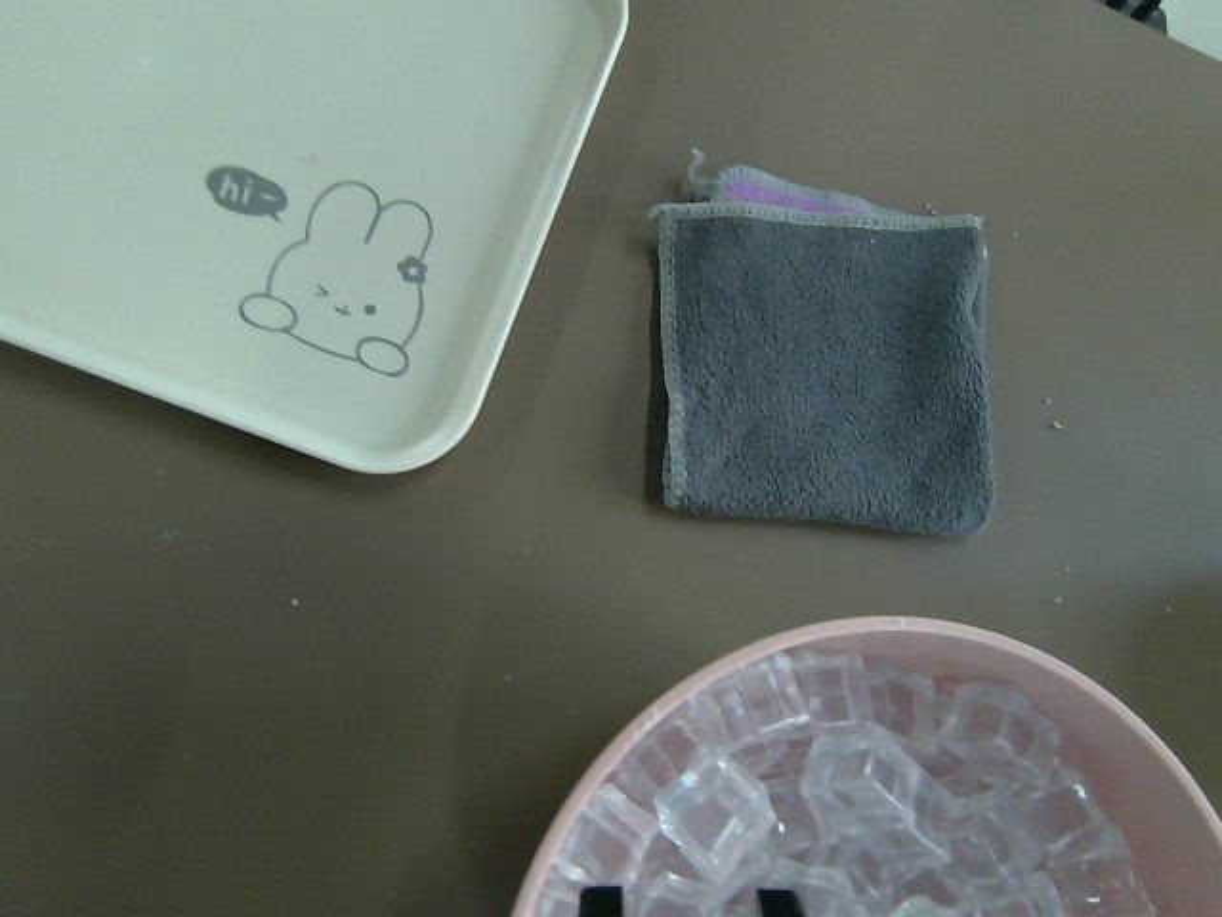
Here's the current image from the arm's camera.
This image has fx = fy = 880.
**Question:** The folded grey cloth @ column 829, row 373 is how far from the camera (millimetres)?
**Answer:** 327 millimetres

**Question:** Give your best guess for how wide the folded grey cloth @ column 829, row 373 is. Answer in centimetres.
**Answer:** 12.2 centimetres

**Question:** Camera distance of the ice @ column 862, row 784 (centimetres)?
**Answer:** 25.2 centimetres

